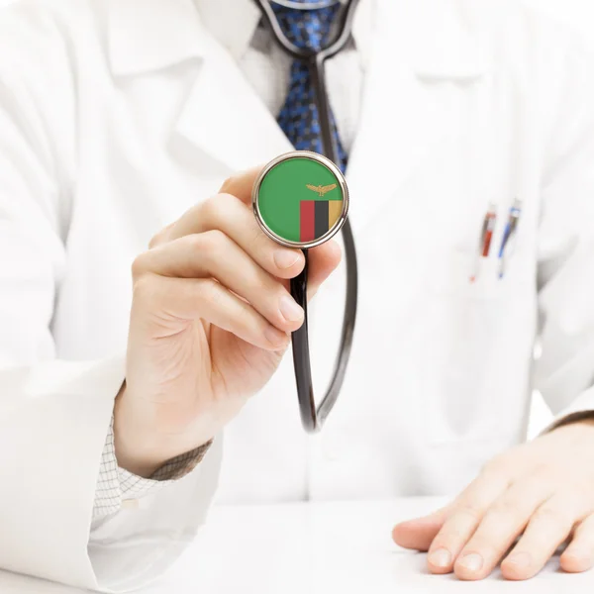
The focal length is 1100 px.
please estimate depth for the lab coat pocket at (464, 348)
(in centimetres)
97.3 centimetres
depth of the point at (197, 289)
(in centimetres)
65.8 centimetres
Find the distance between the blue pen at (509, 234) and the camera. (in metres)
0.958 metres
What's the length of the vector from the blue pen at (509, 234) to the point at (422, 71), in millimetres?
165 millimetres
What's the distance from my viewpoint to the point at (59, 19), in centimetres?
92.9 centimetres
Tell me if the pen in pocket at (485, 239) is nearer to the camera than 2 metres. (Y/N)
Y
